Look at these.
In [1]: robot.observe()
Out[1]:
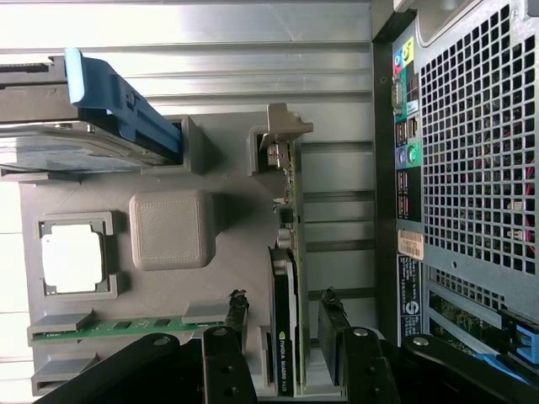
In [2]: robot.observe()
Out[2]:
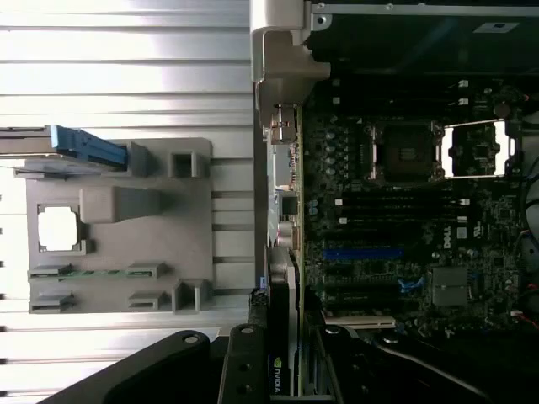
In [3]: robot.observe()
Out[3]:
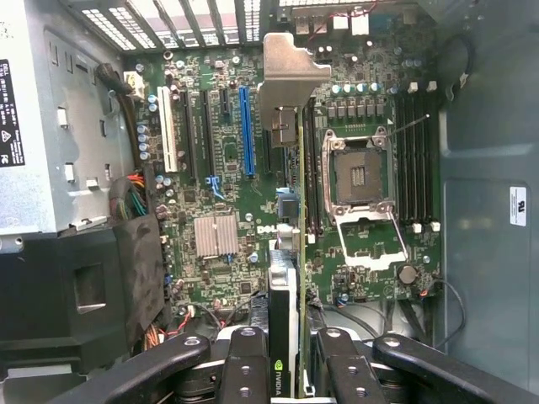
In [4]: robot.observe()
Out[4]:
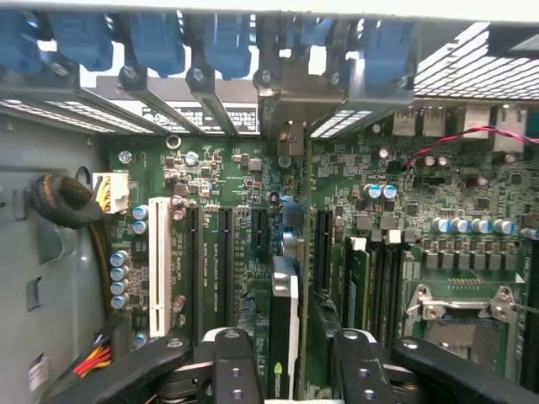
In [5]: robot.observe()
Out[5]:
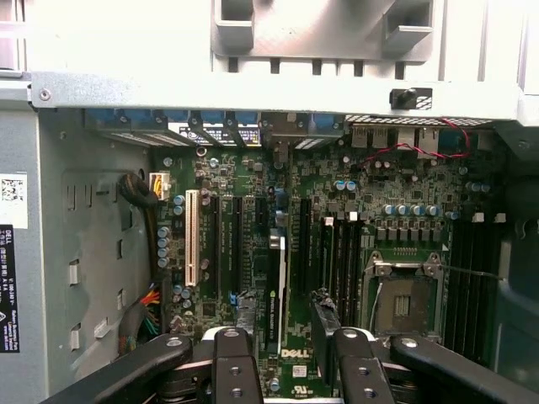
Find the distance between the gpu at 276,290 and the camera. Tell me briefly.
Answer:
Close to 0.242 m.
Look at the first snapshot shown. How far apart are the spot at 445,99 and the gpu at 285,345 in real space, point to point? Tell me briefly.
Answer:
About 0.165 m.
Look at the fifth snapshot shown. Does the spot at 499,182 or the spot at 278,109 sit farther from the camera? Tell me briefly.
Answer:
The spot at 499,182.
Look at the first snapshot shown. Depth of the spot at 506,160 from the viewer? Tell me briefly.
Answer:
I'd estimate 0.143 m.
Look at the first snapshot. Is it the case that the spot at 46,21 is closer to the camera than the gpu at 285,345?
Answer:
nope
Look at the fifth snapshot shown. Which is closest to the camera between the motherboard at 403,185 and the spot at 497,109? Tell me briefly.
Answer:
The spot at 497,109 is closest.
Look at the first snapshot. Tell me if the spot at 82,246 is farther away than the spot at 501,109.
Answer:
yep
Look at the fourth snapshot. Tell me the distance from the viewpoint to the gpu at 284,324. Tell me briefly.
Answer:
About 0.147 m.
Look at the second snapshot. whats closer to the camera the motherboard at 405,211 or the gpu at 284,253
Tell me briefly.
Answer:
The gpu, I think.
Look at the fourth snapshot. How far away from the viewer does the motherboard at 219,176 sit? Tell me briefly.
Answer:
Close to 0.210 m.
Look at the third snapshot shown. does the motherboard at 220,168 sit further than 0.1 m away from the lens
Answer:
yep
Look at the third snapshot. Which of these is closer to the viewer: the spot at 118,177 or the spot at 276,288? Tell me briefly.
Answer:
The spot at 276,288 is closer to the camera.
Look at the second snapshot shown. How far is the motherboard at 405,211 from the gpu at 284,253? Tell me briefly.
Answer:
Looks like 0.282 m.
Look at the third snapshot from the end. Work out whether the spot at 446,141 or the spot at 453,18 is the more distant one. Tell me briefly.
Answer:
The spot at 446,141 is farther.
